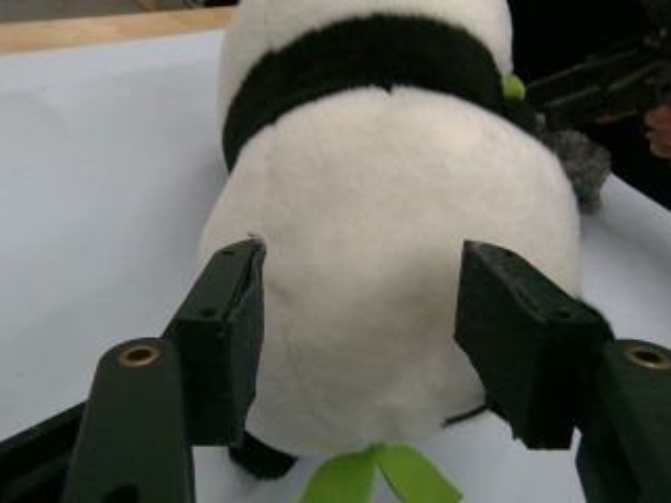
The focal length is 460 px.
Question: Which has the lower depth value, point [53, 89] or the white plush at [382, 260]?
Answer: The white plush at [382, 260]

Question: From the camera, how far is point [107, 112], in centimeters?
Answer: 27.1 cm

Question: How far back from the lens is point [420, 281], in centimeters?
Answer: 12.6 cm

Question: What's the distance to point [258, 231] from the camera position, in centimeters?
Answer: 12.5 cm

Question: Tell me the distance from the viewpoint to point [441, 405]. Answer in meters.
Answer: 0.142 m

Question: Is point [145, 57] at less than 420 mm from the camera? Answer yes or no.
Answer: Yes

